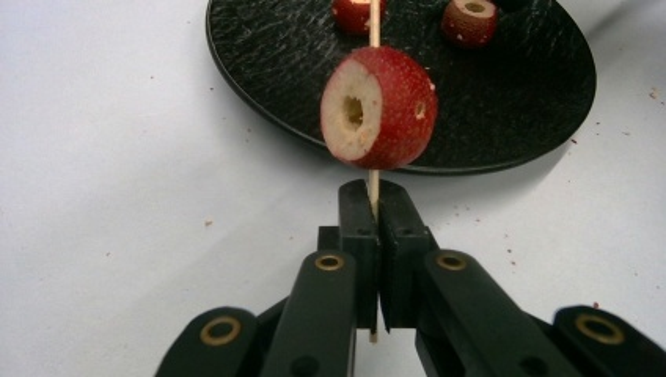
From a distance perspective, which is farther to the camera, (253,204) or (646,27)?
(646,27)

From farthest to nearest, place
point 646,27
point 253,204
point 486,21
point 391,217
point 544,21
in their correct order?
point 646,27 > point 544,21 > point 486,21 > point 253,204 > point 391,217

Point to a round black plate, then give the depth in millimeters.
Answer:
(519,110), 165 millimeters

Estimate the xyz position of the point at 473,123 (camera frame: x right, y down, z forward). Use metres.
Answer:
(0.066, -0.030, 0.159)

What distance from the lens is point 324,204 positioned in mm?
146

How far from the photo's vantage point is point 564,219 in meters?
0.152

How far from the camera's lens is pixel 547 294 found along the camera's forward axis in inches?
5.22

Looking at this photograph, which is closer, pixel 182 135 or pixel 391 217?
pixel 391 217

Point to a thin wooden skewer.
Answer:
(374, 24)

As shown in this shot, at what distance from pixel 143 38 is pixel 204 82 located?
0.170 feet

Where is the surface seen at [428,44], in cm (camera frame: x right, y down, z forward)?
(5.6, -8.3, 19.8)

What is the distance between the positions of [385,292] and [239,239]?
74 mm

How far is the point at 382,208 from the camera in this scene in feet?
0.287

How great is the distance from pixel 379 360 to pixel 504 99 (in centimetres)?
13.8

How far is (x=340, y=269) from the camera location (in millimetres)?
68

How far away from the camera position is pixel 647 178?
0.169 metres

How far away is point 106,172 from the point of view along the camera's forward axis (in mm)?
145

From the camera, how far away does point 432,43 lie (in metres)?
0.199

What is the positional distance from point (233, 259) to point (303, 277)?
0.235 feet
